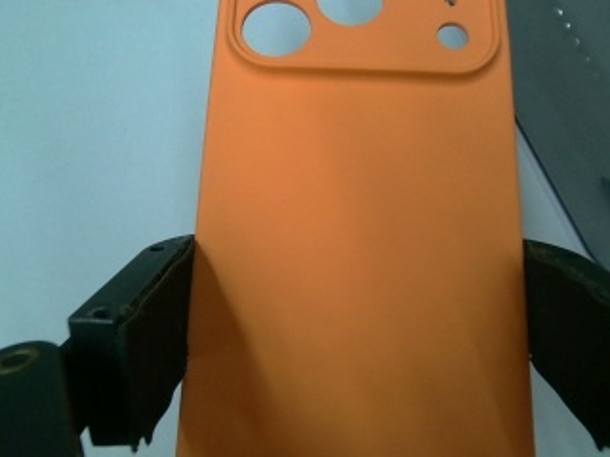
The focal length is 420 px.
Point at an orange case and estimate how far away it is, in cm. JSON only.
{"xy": [357, 339], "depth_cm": 7.5}
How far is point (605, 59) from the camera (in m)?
0.17
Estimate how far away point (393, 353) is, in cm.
7.5
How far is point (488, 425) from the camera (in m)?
0.07
